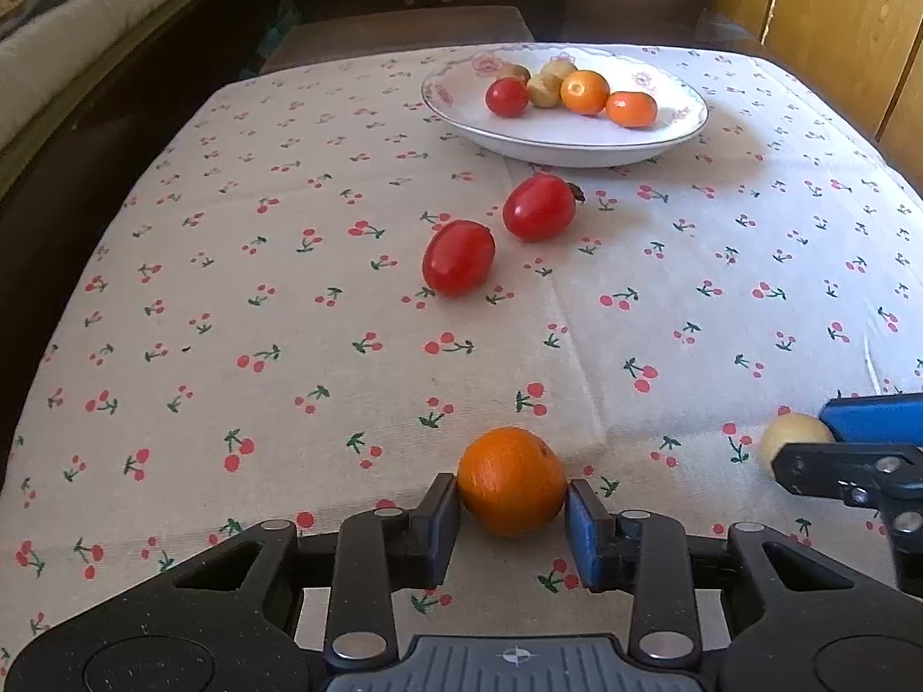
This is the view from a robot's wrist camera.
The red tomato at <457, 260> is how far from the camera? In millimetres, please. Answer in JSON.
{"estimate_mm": 213}

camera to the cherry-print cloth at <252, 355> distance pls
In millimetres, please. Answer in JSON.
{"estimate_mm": 200}

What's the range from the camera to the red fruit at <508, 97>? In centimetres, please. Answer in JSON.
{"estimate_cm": 30.7}

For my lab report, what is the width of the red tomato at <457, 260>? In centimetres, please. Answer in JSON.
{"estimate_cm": 2.9}

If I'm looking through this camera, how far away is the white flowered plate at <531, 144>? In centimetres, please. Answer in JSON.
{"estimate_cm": 24.6}

